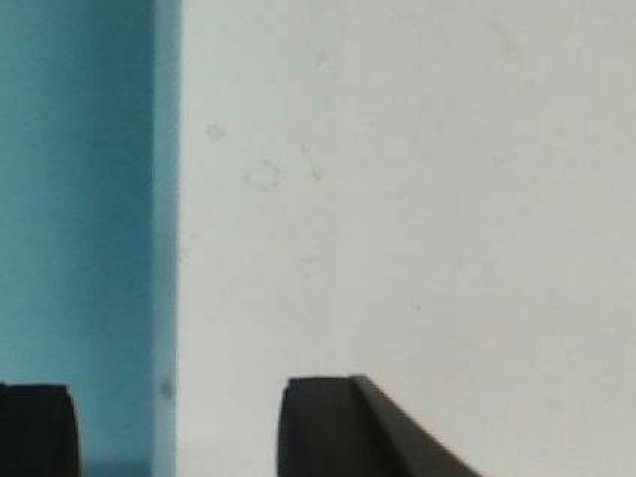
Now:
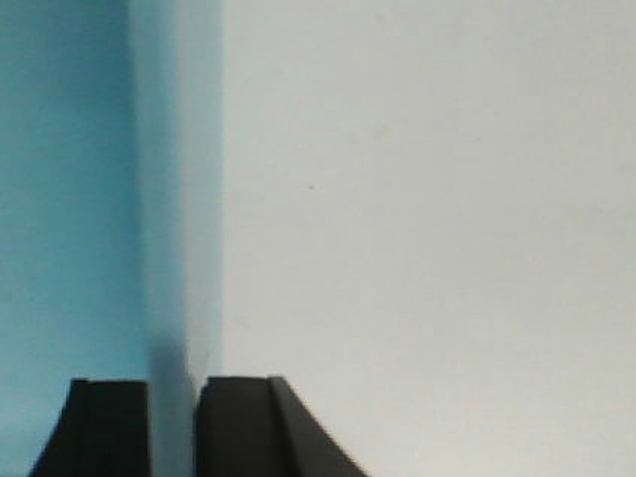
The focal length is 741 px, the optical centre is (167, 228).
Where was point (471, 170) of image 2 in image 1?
[578, 305]
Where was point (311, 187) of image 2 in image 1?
[425, 305]
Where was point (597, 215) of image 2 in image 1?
out of view
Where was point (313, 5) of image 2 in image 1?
[446, 135]
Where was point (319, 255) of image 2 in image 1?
[425, 370]
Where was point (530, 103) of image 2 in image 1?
out of view
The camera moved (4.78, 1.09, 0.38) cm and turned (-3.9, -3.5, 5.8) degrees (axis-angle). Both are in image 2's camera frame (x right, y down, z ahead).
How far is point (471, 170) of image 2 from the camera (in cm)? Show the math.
Same point in image 1: (578, 305)
Lens distortion: small
With the camera's turn undone = (578, 305) rotated by (3.9, 3.5, -5.8) degrees = (641, 211)
Shift in x = 641 − 471 = 170 px
Pixels from centre = 641 − 167 = 474 px
Depth = (focal length × move right − pixels from centre × move ahead) / shift = (741 × 4.78 − 474 × 0.38) / 170 = (3541.98 − 180.12) / 170 = 3361.86 / 170 = 19.8 cm
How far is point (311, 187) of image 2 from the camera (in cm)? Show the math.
Same point in image 1: (425, 305)
Lens distortion: small
With the camera's turn undone = (425, 305) rotated by (3.9, 3.5, -5.8) degrees = (480, 226)
Shift in x = 480 − 311 = 169 px
Pixels from centre = 480 − 167 = 313 px
Depth = (focal length × move right − pixels from centre × move ahead) / shift = (741 × 4.78 − 313 × 0.38) / 169 = (3541.98 − 118.94) / 169 = 3423.04 / 169 = 20.3 cm
